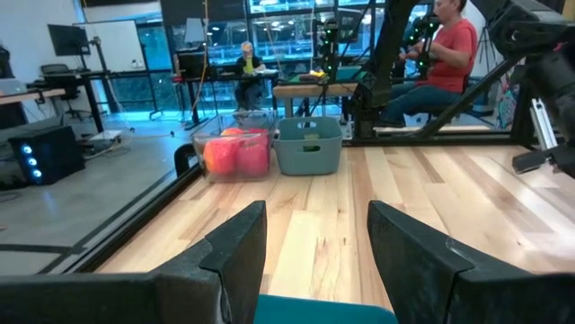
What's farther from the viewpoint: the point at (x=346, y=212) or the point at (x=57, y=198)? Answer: the point at (x=57, y=198)
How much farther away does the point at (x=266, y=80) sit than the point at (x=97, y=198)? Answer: 1.73 m
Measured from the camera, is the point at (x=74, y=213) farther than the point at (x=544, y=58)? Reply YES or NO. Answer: YES
